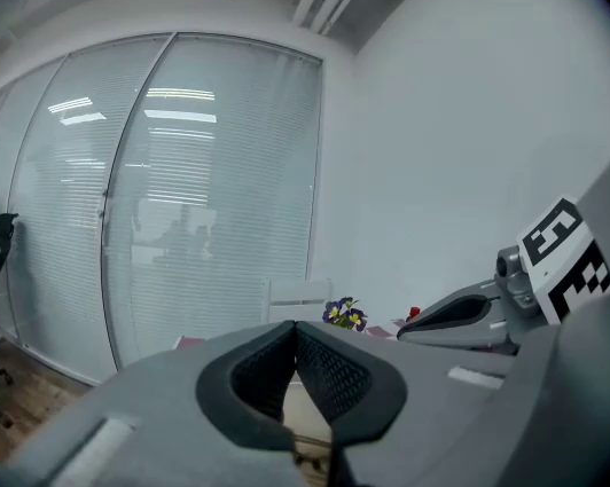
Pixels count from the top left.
If I drew a straight line from the spot at [339, 120] to the spot at [264, 118], how long would it be? (Unit: meters) A rough figure will do. Answer in JSON. Answer: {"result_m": 0.48}
Camera distance of the spot at [180, 272]? (Unit: meters) A rough figure will do. Answer in JSON. Answer: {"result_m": 0.69}
Can you see whether the spot at [264, 118] or the spot at [202, 141] is farther from the camera? Answer in JSON. Answer: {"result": "spot at [264, 118]"}
Depth estimate for the spot at [451, 244], please. (Unit: meters) A rough figure will do. Answer in JSON. Answer: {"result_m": 0.51}
How far is the spot at [315, 132] from the spot at [451, 244]? (Unit: meters) A rough figure will do. Answer in JSON. Answer: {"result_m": 0.89}
Could you check which is nearer to the camera, the spot at [315, 132] or the spot at [408, 178]? Answer in JSON. Answer: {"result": "spot at [408, 178]"}
Can you estimate how far the spot at [408, 178] is from the spot at [180, 272]? (Unit: meters) A rough figure will do. Answer in JSON. Answer: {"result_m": 1.13}
